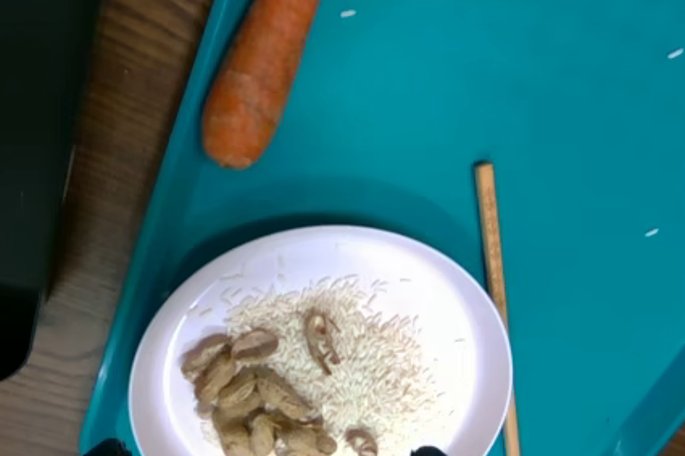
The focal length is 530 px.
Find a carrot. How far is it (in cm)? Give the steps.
Location: (247, 97)
Opposite edges: (224, 63), (290, 84)
Span in pixels = sqrt((290 - 224)^2 + (84 - 63)^2) = 69 px
Physical span ≈ 2.5 cm
Distance = focal length * physical span / span in pixels = 530 * 2.5 / 69 = 19.2 cm
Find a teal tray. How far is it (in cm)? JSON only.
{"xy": [531, 79], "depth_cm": 21.6}
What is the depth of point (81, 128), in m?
0.216
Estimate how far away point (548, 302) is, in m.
0.260
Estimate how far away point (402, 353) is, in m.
0.255
